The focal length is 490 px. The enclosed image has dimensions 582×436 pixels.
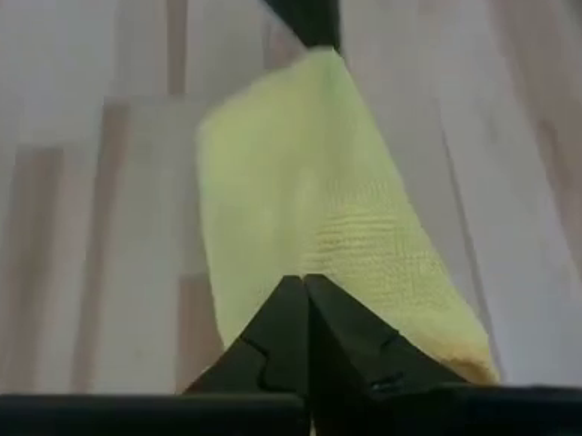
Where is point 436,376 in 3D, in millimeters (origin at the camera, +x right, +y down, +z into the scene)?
(19, 21, 66)

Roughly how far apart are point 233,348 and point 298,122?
0.143 meters

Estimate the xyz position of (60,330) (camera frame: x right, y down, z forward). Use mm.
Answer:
(-99, 48, 205)

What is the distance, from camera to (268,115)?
0.675ft

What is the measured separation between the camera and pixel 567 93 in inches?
10.51

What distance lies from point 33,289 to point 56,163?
6.6cm

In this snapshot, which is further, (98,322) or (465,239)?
(465,239)

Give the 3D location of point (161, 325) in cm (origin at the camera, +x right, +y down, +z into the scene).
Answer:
(-5.6, 4.6, 20.8)

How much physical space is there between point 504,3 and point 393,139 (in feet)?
0.394

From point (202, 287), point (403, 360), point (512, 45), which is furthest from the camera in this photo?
point (512, 45)

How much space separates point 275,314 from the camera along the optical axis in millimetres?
83

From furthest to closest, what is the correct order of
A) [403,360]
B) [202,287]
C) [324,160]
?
[202,287]
[324,160]
[403,360]

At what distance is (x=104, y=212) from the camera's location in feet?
0.748

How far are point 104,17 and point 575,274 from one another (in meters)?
0.281

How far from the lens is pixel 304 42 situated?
21.1 cm

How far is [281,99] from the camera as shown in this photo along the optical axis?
206mm

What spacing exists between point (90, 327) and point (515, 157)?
0.705 feet

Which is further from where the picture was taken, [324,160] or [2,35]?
[2,35]

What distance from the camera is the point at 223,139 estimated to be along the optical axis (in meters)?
0.210

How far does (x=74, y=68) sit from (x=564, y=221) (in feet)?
0.862

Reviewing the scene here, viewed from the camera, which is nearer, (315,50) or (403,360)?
(403,360)

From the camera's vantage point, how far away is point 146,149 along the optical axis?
9.59 inches

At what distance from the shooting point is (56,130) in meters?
0.247
